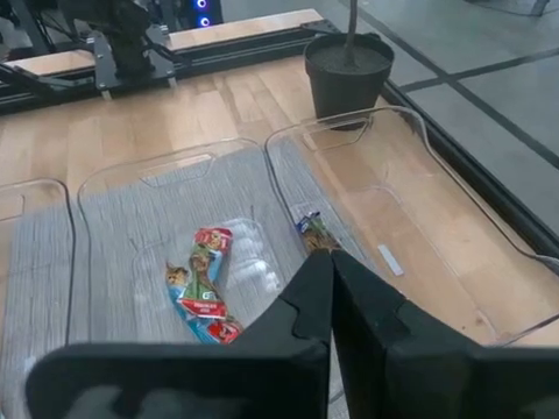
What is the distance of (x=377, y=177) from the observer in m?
0.482

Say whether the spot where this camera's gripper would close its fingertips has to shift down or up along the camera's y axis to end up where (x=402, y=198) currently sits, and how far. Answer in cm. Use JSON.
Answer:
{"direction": "up", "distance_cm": 3.1}

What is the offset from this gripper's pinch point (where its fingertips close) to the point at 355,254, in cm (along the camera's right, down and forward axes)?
(6.8, 3.1, 29.7)

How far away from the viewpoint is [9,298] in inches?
15.32

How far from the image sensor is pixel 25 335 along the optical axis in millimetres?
362

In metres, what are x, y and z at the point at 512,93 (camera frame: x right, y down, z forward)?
(1.312, -0.651, 2.054)

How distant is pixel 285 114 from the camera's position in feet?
1.908

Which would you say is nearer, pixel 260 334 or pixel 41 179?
pixel 260 334

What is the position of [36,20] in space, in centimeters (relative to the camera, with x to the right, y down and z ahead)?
(-107.9, -84.3, 169.8)

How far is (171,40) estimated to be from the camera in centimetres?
74.0

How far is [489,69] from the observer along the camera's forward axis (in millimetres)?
2246

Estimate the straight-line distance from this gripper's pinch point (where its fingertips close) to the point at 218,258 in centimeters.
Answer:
28.8

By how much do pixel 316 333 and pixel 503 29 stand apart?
3247 mm

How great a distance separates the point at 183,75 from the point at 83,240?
35.3 cm

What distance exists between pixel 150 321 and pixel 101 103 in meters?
0.417

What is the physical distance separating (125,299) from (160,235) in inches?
3.24

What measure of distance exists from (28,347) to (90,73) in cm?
46.8

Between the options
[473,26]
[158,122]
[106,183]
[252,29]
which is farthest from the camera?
[473,26]

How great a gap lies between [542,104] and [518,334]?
2143mm

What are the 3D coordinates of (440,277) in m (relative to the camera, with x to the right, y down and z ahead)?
(0.167, 0.070, 0.384)

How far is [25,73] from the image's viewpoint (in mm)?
582

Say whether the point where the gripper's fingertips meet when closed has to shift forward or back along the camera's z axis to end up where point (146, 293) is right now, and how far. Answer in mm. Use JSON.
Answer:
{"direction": "forward", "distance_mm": 276}

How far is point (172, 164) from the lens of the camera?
20.32 inches

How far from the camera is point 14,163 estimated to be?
0.531 m

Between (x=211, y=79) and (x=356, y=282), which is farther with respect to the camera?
(x=211, y=79)

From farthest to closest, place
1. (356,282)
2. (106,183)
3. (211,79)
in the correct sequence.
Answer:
1. (211,79)
2. (106,183)
3. (356,282)
